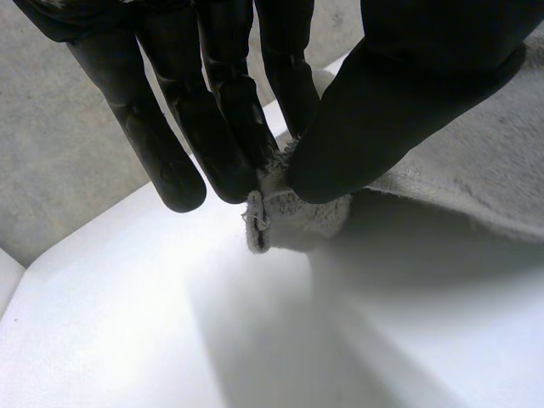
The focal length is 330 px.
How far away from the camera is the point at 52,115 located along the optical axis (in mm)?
554

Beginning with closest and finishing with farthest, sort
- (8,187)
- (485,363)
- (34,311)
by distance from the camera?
(485,363) < (34,311) < (8,187)

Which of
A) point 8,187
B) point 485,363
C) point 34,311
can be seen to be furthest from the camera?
point 8,187

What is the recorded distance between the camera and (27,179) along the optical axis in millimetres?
568

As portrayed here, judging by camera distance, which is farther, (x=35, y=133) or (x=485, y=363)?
(x=35, y=133)

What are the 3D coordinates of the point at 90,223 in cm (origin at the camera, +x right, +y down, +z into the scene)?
(-33.5, 3.2, 61.0)

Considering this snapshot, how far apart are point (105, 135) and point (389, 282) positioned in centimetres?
56.8

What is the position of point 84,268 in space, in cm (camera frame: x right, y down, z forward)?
(-25.9, 8.4, 45.5)

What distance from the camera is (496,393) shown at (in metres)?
0.13

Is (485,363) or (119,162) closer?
(485,363)

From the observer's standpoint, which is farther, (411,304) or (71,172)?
(71,172)

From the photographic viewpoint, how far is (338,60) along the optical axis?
28.37 inches

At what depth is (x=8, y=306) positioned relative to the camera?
479 millimetres

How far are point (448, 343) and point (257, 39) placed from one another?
0.64m

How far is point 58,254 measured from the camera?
557 mm

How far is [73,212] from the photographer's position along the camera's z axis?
61.3 cm

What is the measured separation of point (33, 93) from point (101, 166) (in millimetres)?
150

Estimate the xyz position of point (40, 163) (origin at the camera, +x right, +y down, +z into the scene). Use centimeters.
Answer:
(-40.0, -7.4, 56.9)

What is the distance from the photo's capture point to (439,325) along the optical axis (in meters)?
0.17

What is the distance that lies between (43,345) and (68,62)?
0.44 metres

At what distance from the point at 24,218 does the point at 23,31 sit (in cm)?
30.4

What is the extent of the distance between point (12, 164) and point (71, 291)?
292mm

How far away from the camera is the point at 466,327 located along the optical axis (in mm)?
159
